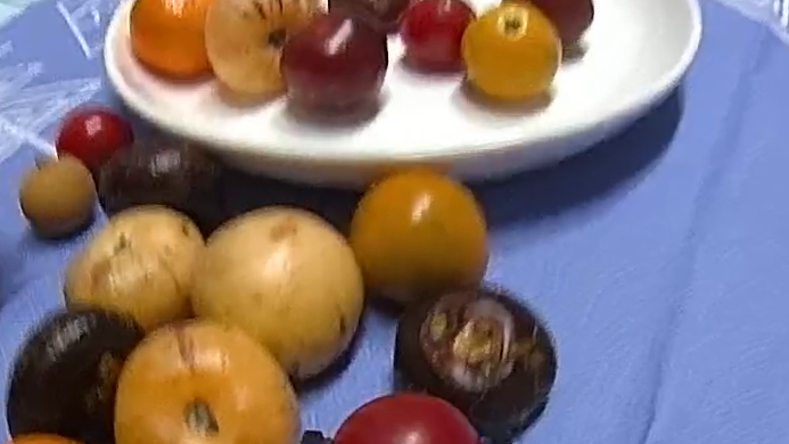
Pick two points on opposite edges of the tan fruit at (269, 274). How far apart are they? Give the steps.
Real span ≈ 4.6 cm
Edges: (211, 237), (357, 330)
Apparent span = sqrt((357 - 211)^2 + (330 - 237)^2) = 173 px
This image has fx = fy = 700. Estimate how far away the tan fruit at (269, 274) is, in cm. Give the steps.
Depth = focal length * real span / apparent span = 700 * 4.6 / 173 = 18.6 cm
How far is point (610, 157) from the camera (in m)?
0.25
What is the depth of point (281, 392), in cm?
15.5
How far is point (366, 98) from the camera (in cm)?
24.9
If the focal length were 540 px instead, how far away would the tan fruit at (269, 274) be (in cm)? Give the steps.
Depth = focal length * real span / apparent span = 540 * 4.6 / 173 = 14.4 cm
